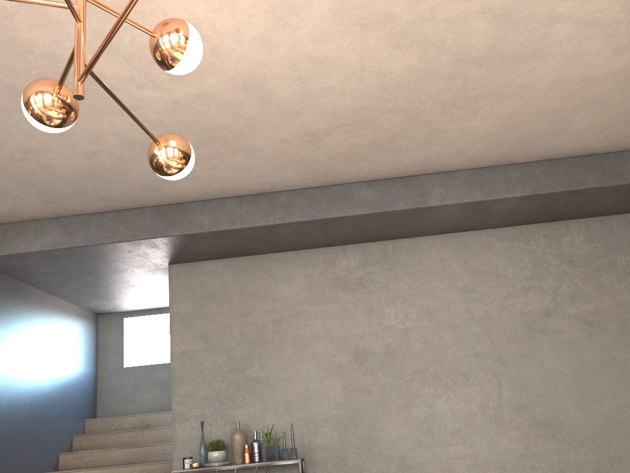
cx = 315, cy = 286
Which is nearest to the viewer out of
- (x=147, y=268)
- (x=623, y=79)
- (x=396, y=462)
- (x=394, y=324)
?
(x=623, y=79)

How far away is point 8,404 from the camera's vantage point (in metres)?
5.05

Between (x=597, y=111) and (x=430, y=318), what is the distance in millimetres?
2159

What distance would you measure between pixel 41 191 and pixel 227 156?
5.13ft

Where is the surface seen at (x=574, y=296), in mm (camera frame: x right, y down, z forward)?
(2394, 94, 5016)

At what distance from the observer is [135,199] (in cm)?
459

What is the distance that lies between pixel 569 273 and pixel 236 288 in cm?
315

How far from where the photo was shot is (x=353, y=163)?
433 centimetres

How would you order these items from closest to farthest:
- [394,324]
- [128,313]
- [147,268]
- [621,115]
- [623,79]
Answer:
1. [623,79]
2. [621,115]
3. [394,324]
4. [147,268]
5. [128,313]

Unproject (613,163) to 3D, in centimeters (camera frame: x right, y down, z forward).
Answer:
(249, -102, 453)

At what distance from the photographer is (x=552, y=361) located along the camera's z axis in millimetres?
4882

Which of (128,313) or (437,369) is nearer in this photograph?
(437,369)

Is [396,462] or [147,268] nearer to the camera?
[396,462]

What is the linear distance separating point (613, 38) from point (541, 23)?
20.8 inches

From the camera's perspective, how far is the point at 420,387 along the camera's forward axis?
4912 millimetres

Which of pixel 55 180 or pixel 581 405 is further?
pixel 581 405

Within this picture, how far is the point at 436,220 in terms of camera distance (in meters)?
4.88

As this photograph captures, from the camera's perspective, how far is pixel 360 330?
5087mm

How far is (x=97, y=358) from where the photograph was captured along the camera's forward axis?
694 centimetres

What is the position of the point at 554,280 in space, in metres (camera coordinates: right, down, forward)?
(2.24, -0.05, 5.07)

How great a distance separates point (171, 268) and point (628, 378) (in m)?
4.34

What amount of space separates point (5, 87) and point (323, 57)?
1803 millimetres

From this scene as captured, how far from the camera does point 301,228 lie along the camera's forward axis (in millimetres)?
4768
